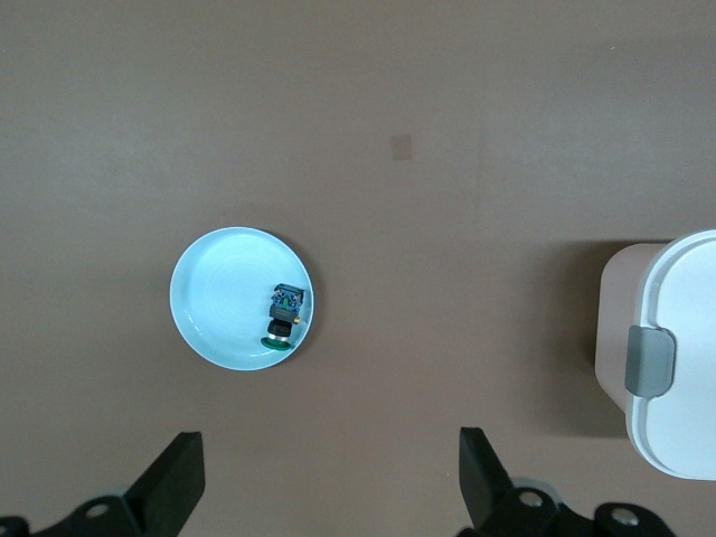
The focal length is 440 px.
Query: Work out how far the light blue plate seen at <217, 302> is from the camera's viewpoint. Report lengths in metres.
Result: As far as I can tell, the light blue plate seen at <217, 302> is 0.564 metres from the camera.
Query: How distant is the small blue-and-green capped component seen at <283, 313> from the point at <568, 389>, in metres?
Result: The 3D distance between the point at <568, 389> and the small blue-and-green capped component seen at <283, 313> comes to 0.373 metres.
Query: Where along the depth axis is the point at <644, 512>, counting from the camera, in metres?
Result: The distance from the camera to the point at <644, 512> is 0.094 metres.
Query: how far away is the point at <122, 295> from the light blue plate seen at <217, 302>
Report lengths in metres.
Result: The vector from the light blue plate seen at <217, 302> to the point at <122, 295> has a length of 0.131 metres.
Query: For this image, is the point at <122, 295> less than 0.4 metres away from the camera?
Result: No.
